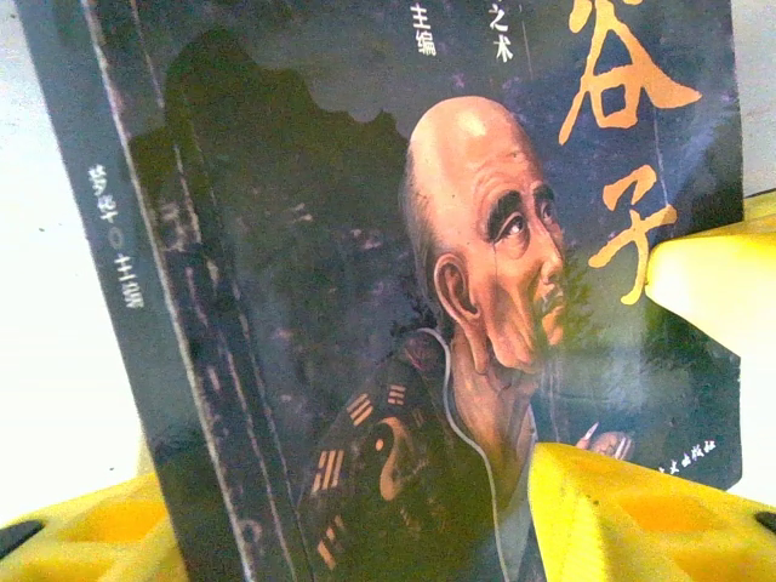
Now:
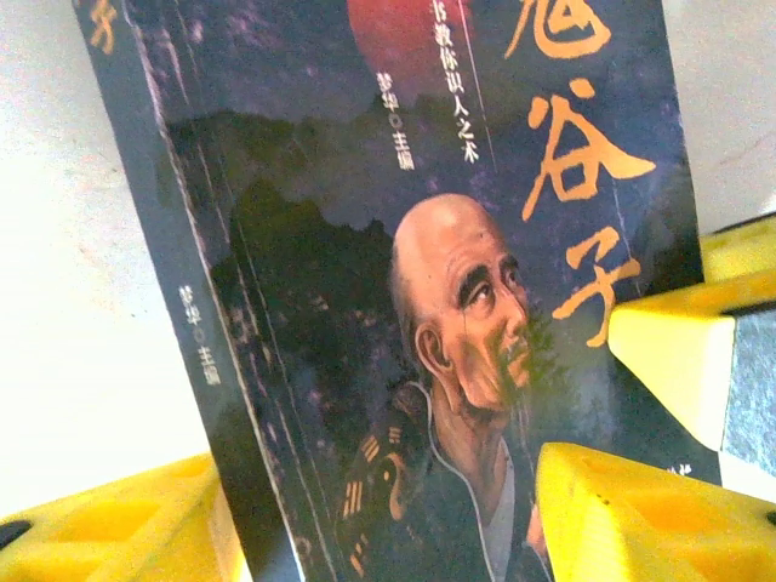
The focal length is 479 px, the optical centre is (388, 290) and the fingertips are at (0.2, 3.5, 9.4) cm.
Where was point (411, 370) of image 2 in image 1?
[426, 313]
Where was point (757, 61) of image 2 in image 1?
out of view
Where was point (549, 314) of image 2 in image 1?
[585, 261]
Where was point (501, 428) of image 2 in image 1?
[529, 394]
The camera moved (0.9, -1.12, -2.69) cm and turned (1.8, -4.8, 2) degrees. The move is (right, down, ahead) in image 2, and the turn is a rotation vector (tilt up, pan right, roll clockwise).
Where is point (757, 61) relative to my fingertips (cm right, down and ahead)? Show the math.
Same point in image 1: out of view, so can't triangulate
Depth by eye ≈ 18.3 cm
Right of the camera ≈ 14.3 cm
Down from the camera ≈ -8.9 cm
Offset = (right, down, depth) - fingertips = (14.3, -8.9, 18.3) - (0.2, 3.5, 9.4) = (14.1, -12.4, 8.9) cm
Between the fingers? no
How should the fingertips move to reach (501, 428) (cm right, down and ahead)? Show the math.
Same point in image 1: (529, 394)
Lens distortion: small
Corrected for the turn = (529, 394) rotated by (-1.8, 4.8, -2) degrees = (579, 407)
Parallax in x = 579 - 501 = 78 px
Pixels from centre = 579 - 388 = 191 px
Depth = (focal length × move right - pixels from centre × move ahead) / parallax = (479 × 0.9 - 191 × (-2.69)) / 78 = (431.1 - (-513.79)) / 78 = 944.89 / 78 = 12.1 cm
Right of the camera = (x - centre x) × depth / focal length = (501 - 388) × 12.1 / 479 = 2.9 cm
Down from the camera = (y - centre y) × depth / focal length = (428 - 290) × 12.1 / 479 = 3.5 cm
Offset = (right, down, depth) - fingertips = (2.9, 3.5, 12.1) - (0.2, 3.5, 9.4) = (2.7, 0.0, 2.7) cm
Between the fingers? no
